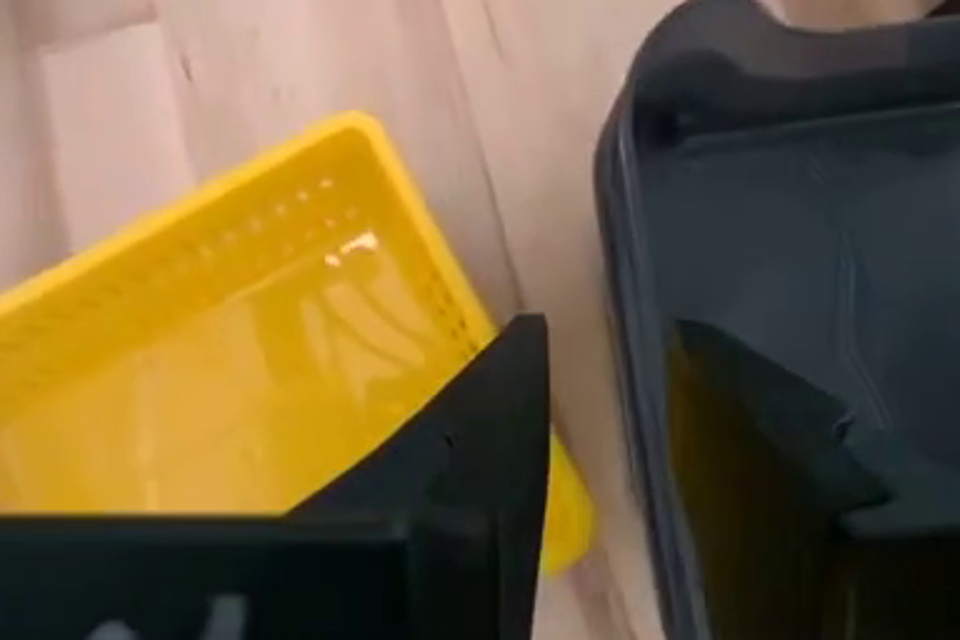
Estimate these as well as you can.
<question>What's the fingertip-to-target distance if the target is the dark grey basket at (946, 251)?
a) 27.7 centimetres
b) 19.3 centimetres</question>
<answer>b)</answer>
